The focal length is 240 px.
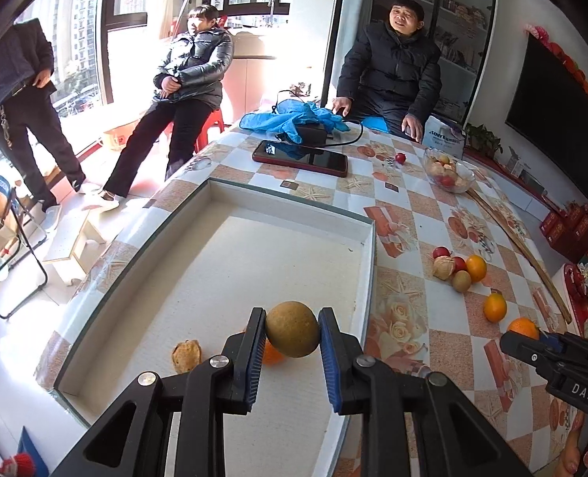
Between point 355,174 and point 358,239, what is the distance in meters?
0.164

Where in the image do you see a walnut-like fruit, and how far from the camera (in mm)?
(187, 355), 143 mm

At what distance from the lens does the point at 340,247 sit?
270mm

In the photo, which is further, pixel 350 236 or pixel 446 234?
pixel 446 234

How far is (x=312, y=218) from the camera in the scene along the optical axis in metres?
0.281

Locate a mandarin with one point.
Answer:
(272, 356)

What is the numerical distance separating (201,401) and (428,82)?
139.6cm

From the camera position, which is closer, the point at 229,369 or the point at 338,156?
the point at 229,369

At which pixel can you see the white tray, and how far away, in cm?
(258, 206), 29.1 cm

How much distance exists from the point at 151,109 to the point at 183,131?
0.295 m

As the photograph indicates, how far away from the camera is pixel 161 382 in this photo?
0.205 ft

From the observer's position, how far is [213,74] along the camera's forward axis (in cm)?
110.7

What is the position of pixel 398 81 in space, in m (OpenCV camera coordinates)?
(0.540, -0.827, 0.981)

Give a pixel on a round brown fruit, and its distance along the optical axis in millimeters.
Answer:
[292,330], 100 millimeters

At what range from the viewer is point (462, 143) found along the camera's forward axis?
4.439ft

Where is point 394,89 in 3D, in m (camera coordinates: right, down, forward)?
(0.520, -0.781, 1.011)

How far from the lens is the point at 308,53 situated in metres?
1.211

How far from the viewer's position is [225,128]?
176.3cm

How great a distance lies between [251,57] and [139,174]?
1.092 metres

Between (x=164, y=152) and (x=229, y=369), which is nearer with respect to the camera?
(x=229, y=369)

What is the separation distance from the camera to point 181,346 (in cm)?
14.8
